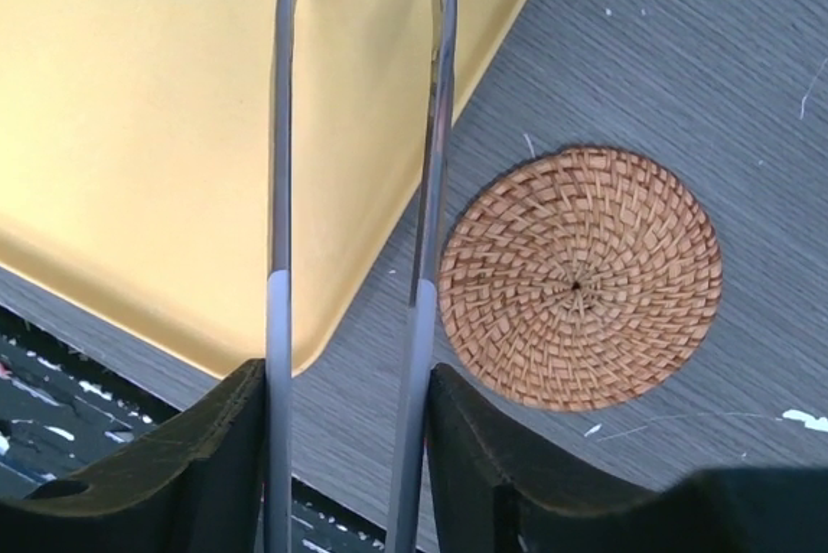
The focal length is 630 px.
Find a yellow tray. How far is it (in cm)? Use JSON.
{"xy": [35, 80], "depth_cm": 23.3}
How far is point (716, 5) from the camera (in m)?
0.209
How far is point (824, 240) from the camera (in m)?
0.232
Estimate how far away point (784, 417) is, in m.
0.258
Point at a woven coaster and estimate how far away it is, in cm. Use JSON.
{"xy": [579, 282], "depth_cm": 24.0}
